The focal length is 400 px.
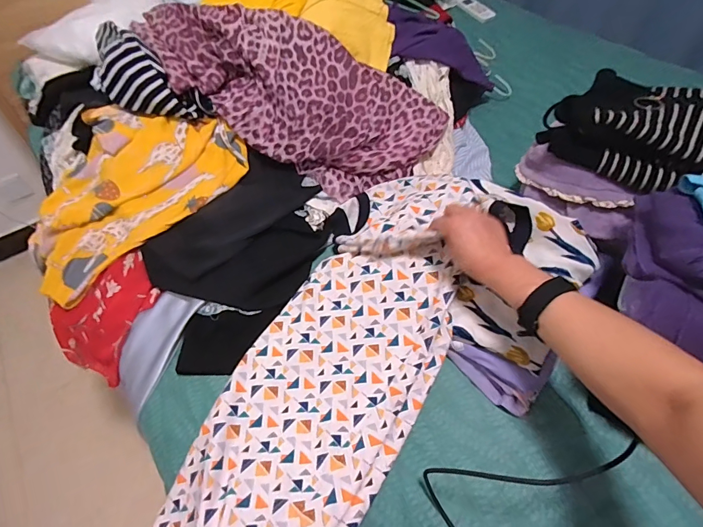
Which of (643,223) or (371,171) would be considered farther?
(371,171)

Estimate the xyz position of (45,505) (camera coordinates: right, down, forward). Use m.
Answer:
(-0.779, 0.616, 0.960)

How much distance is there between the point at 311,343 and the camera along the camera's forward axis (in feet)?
1.908

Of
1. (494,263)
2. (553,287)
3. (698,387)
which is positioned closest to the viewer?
(698,387)

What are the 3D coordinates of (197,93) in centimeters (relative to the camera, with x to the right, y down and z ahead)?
(-28.1, -30.9, 70.5)

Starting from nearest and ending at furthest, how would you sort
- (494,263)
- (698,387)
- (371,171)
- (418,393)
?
(698,387) < (494,263) < (418,393) < (371,171)

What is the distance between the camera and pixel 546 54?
1088 mm

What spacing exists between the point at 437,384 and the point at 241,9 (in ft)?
2.454

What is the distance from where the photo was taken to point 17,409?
111.3cm

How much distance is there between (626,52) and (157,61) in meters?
1.128

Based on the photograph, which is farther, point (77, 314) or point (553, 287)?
point (77, 314)

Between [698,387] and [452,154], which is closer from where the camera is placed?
[698,387]

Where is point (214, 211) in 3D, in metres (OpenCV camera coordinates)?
(-0.242, -0.092, 0.682)

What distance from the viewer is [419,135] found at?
0.760 meters

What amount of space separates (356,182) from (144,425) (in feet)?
1.798

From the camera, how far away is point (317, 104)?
707mm

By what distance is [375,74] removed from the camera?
0.762m

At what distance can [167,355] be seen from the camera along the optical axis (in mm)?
621

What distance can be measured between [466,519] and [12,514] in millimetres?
1125

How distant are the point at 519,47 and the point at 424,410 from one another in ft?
3.271

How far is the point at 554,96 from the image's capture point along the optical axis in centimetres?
99.5

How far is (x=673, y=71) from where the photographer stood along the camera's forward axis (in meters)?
1.026

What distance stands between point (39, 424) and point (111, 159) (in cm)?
88.9
